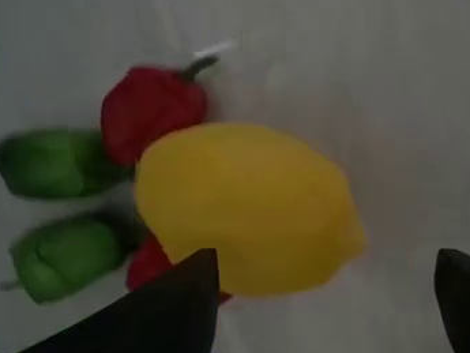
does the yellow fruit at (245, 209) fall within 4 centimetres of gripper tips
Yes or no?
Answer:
Yes.
